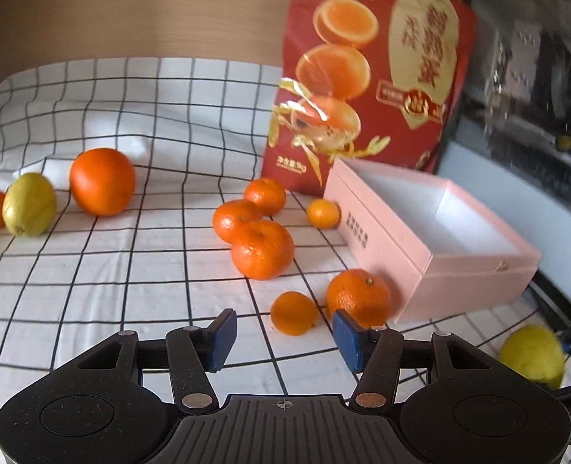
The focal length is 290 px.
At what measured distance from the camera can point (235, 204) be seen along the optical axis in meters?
0.258

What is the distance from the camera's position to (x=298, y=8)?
11.19 inches

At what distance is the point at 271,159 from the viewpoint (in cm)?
38.8

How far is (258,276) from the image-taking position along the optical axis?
218 mm

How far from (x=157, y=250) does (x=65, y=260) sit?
0.087 meters

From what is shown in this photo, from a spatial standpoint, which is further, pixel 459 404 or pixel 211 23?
pixel 211 23

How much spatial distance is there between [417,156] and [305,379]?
332 millimetres

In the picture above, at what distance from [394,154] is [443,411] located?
0.360m

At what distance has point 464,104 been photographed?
408mm

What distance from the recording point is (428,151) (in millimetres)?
371

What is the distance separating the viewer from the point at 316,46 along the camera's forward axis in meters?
0.302

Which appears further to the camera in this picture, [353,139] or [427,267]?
[353,139]

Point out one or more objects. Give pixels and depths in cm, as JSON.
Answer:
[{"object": "loose mandarins", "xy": [262, 249], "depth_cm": 21.2}, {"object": "checked cloth", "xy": [125, 268], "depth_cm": 21.2}, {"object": "smallest mandarin", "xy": [293, 313], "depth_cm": 18.5}]

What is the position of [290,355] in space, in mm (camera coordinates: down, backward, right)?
(78, -176, 3)

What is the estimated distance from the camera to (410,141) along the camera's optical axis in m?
0.357

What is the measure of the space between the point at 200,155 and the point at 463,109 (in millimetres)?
437

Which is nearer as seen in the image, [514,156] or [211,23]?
[211,23]

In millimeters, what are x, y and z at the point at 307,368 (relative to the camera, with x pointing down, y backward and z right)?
(85, -169, 14)
